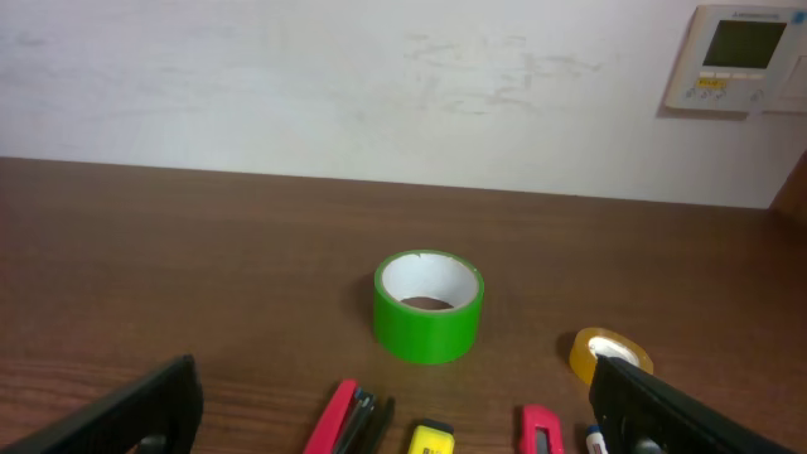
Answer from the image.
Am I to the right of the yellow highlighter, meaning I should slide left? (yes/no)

no

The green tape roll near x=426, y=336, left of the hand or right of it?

right

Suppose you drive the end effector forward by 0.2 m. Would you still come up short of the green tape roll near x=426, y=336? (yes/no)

no

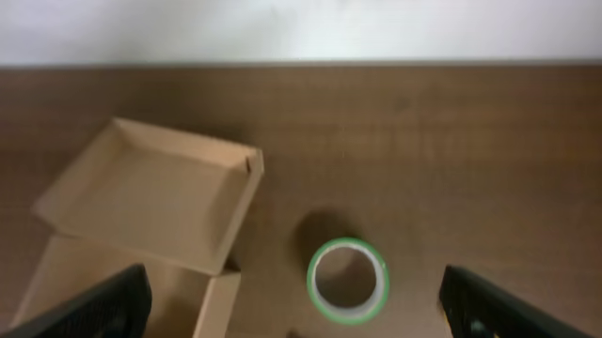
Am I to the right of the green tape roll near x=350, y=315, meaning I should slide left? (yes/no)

no

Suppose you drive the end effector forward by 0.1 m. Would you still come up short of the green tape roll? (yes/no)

yes

